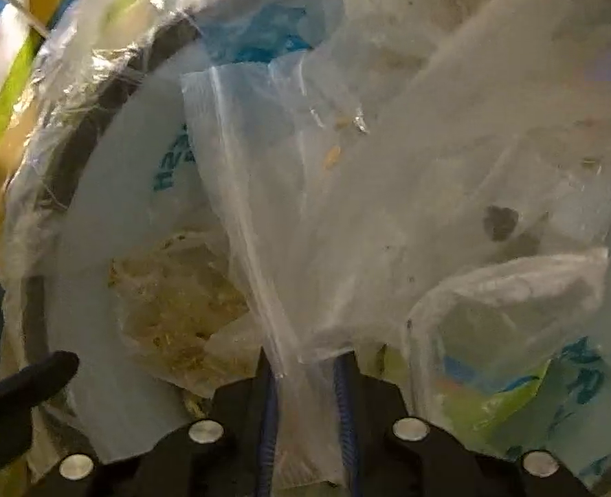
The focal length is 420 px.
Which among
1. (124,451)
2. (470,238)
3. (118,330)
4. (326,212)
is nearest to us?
(470,238)

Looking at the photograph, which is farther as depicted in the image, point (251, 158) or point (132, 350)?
point (132, 350)

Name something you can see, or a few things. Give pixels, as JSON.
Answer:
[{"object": "crumpled clear plastic bag", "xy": [550, 71]}]

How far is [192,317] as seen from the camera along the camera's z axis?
0.572 feet

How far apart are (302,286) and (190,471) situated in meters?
0.059

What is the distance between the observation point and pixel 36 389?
0.277 ft

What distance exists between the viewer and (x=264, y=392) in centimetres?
9.1

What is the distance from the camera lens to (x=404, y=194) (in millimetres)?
103

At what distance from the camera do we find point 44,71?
14.3 cm

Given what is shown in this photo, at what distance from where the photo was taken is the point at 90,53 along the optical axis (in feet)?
0.483

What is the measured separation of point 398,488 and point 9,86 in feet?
0.686

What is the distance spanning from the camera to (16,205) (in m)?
0.141

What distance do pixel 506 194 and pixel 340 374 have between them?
57 mm

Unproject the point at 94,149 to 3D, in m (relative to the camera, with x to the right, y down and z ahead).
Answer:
(-0.089, -0.042, 0.158)

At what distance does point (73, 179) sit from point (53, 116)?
0.092 feet

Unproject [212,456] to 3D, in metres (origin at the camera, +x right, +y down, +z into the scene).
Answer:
(-0.017, 0.039, 0.071)

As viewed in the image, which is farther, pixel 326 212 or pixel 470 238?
pixel 326 212

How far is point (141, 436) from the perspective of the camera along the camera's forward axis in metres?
0.153
